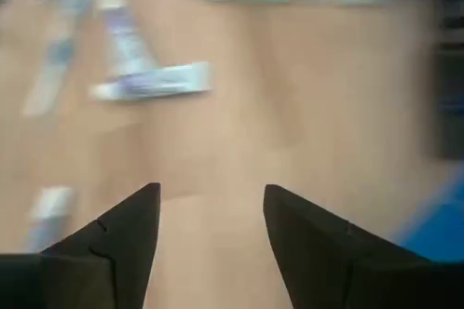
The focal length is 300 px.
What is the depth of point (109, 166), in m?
0.28
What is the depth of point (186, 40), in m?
0.29
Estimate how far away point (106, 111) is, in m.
0.30
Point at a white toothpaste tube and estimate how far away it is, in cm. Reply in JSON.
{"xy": [183, 79], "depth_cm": 27.3}
